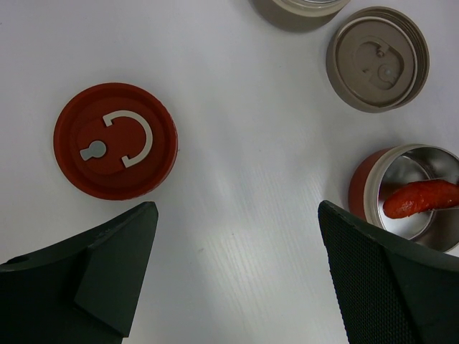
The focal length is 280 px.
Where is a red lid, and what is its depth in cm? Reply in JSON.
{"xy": [117, 142], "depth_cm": 26.9}
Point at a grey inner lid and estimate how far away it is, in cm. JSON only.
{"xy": [375, 54], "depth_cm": 32.1}
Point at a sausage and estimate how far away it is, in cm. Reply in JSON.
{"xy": [427, 195], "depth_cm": 26.9}
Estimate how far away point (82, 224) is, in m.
0.276
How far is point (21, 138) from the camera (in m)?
0.272
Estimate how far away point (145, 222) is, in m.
0.132
